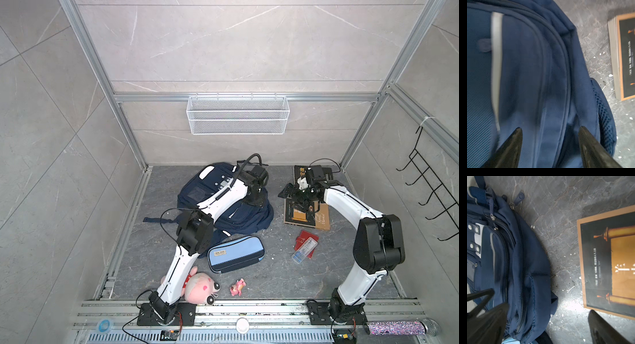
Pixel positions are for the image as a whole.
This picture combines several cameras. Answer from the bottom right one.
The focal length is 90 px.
Measure how far the bag at pixel <512, 263> is from the gripper's fingertips. Around 12.1 centimeters.
